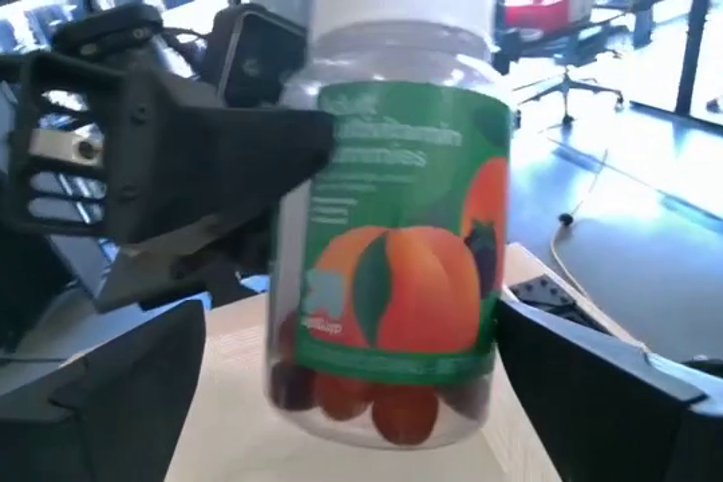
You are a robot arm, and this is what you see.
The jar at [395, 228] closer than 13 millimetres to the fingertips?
No.
